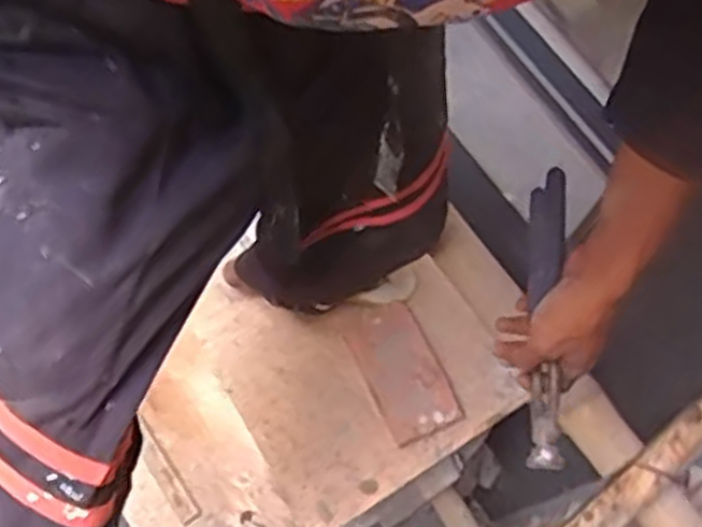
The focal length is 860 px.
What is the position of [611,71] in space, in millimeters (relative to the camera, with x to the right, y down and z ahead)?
(356, -262, 1179)

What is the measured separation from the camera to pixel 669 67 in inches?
19.78

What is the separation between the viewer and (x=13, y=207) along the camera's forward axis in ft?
1.488

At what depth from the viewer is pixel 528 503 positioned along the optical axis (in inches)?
75.06

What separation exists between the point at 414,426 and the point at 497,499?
898 mm

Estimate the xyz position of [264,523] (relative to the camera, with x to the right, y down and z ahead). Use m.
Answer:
(-0.226, 0.682, 2.257)

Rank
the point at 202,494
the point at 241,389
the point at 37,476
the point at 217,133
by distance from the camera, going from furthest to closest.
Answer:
the point at 202,494
the point at 241,389
the point at 217,133
the point at 37,476

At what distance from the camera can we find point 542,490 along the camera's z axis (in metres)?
1.907

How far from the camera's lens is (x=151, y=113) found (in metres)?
0.494

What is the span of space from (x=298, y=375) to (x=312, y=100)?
0.659 metres

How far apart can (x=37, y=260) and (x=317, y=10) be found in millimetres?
211

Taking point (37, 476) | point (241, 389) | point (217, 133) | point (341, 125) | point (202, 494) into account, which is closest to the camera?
point (37, 476)

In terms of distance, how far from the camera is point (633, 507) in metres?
0.833

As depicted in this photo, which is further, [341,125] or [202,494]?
[202,494]

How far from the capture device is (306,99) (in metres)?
0.573

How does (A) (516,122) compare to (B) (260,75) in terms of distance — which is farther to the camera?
(A) (516,122)

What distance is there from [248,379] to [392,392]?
0.205 metres

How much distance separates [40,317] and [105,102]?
0.404ft

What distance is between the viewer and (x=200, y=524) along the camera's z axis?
2.282 metres

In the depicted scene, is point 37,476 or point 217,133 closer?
point 37,476

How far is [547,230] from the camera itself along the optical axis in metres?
0.661

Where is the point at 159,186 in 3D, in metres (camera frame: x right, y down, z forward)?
(-0.113, -0.045, 0.508)

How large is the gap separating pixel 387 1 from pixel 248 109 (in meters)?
0.203
